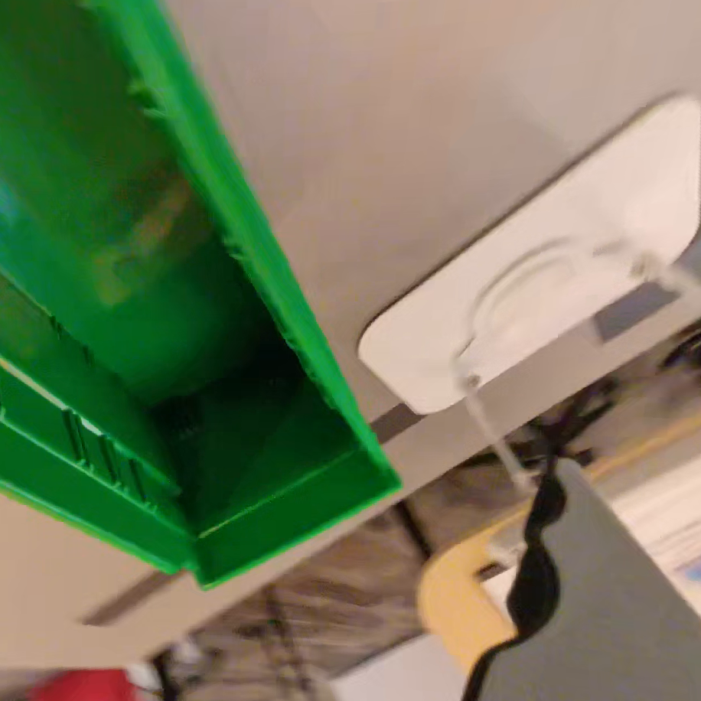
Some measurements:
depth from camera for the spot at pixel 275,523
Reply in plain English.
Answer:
The depth is 275mm.
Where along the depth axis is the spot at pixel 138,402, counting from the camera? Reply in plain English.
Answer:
Around 301mm.
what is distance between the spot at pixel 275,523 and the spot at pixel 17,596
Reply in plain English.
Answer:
Looks like 377mm.
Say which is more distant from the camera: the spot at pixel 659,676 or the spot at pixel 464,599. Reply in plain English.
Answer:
the spot at pixel 464,599
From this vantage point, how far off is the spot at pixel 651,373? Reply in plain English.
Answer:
Roughly 2611mm.
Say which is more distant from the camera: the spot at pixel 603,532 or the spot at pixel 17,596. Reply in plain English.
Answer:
The farther one is the spot at pixel 17,596.
